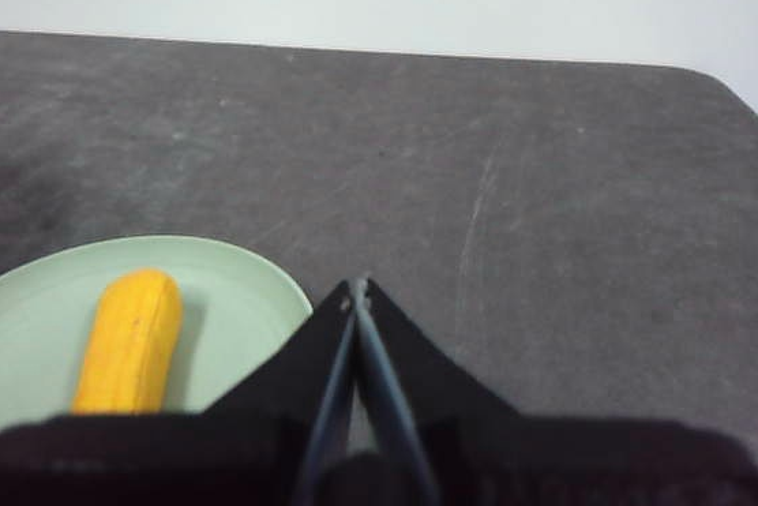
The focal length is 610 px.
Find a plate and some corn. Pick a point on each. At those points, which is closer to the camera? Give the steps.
Plate: at (6, 329), depth: about 33.4 cm
Corn: at (130, 340), depth: about 28.5 cm
Depths: 28.5 < 33.4
Closer: corn
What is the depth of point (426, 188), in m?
0.49
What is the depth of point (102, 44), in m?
0.80
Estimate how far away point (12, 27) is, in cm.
83.7
